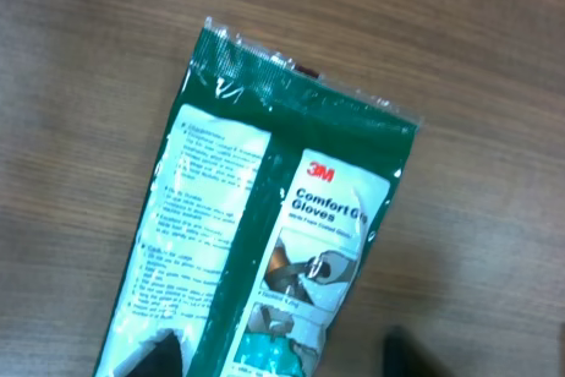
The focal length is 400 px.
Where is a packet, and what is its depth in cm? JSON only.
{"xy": [284, 153], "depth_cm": 22.3}
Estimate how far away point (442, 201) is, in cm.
26.3
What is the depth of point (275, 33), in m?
0.228
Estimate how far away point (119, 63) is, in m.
0.213
